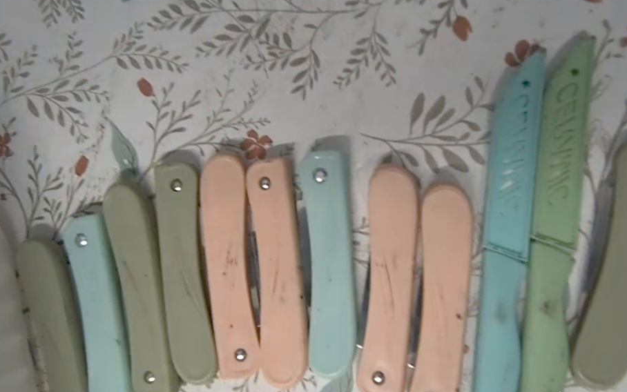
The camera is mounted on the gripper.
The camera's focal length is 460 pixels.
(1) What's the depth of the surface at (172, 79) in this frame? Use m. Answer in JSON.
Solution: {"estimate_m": 0.236}
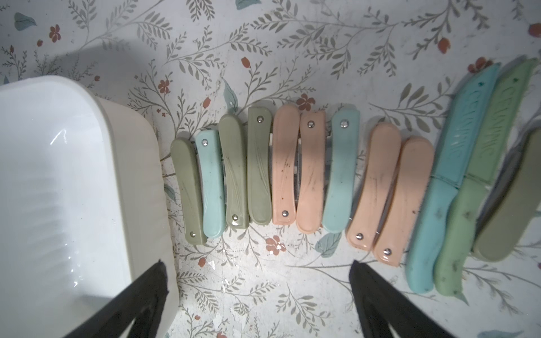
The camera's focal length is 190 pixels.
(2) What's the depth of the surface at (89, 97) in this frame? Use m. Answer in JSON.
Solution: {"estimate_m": 0.131}
